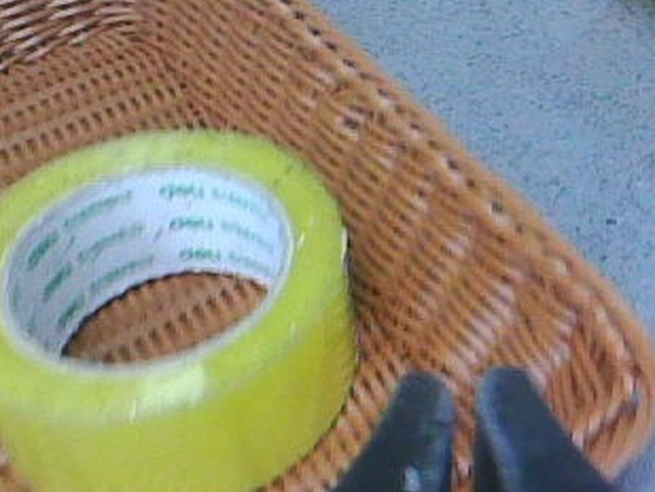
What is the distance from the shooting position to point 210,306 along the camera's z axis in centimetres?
35.2

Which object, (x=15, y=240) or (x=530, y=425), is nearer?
(x=530, y=425)

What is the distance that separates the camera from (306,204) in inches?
12.03

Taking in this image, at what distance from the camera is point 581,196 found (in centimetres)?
38.7

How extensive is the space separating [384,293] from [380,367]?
1.00 inches

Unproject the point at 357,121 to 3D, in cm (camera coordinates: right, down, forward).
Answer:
(1.0, -4.1, 34.3)

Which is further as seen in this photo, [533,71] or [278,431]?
[533,71]

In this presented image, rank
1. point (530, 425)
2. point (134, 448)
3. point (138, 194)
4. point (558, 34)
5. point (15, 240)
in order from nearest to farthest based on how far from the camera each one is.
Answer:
1. point (530, 425)
2. point (134, 448)
3. point (15, 240)
4. point (138, 194)
5. point (558, 34)

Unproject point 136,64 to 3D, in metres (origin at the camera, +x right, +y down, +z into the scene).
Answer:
(-0.078, -0.075, 0.443)

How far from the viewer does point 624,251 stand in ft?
1.202

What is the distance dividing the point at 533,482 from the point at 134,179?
0.254m

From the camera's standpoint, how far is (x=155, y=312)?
35.2 cm

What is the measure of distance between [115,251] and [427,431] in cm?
25.7

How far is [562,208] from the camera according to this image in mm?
383

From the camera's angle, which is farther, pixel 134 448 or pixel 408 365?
pixel 408 365

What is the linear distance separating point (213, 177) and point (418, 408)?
0.230 metres

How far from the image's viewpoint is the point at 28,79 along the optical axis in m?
0.443

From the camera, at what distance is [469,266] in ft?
1.005

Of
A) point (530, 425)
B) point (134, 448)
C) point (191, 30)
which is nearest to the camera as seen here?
point (530, 425)

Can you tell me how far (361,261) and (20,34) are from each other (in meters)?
0.193

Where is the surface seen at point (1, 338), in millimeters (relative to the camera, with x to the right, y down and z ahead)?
(-82, 23, 282)

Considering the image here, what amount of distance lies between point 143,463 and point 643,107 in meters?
0.251

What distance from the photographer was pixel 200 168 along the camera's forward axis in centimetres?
32.3
